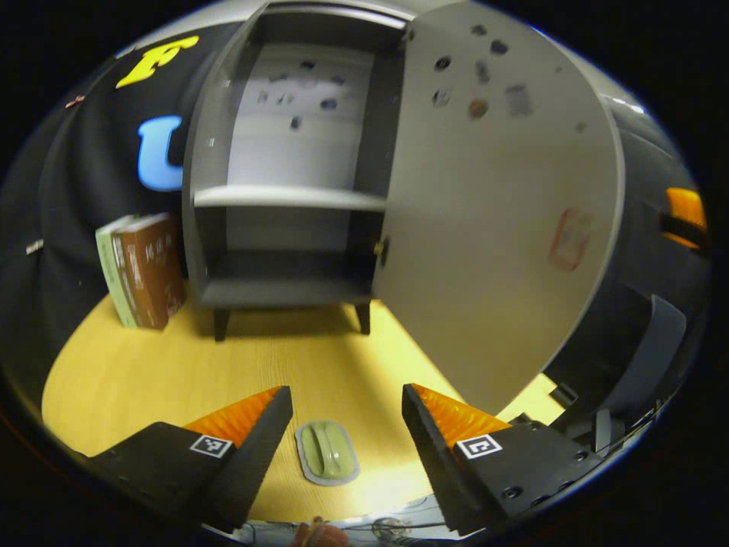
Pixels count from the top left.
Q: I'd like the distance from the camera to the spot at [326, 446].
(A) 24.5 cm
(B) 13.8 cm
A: A
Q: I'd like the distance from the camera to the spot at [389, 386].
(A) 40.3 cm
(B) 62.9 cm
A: A
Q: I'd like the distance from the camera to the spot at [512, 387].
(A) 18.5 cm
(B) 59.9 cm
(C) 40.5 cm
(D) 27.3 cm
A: A
